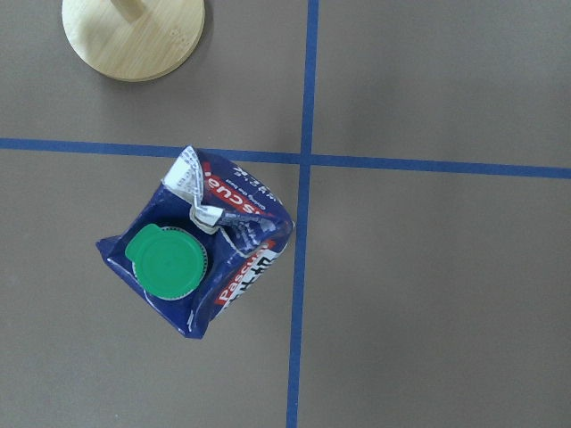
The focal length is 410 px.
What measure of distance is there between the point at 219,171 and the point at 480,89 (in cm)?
28.5

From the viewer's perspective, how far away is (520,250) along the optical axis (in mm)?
389

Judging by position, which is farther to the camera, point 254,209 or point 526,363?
point 526,363

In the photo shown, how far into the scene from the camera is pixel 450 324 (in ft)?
1.273

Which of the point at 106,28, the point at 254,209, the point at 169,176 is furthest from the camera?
the point at 106,28

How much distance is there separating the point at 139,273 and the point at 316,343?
240mm

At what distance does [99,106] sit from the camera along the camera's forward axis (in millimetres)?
386

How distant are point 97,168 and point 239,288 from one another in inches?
8.66

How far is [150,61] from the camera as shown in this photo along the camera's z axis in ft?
1.226

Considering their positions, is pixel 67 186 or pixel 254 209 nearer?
pixel 254 209

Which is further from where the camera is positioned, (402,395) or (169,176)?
(402,395)

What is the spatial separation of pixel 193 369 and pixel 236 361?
0.041 metres

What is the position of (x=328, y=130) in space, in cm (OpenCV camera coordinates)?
(4.0, -8.0, 38.7)

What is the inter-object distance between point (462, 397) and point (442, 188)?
0.197 metres

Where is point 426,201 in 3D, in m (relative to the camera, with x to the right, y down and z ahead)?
(0.132, -0.014, 0.388)

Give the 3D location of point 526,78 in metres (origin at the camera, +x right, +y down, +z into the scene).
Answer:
(0.227, -0.130, 0.389)

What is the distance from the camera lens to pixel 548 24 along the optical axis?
38.9cm

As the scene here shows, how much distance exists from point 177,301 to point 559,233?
365mm

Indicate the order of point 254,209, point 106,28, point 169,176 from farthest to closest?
point 106,28, point 254,209, point 169,176

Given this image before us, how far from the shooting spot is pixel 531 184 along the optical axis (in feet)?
1.276

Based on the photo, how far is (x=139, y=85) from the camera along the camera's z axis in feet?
1.266

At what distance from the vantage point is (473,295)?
0.388 m

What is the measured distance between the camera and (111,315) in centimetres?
38.5
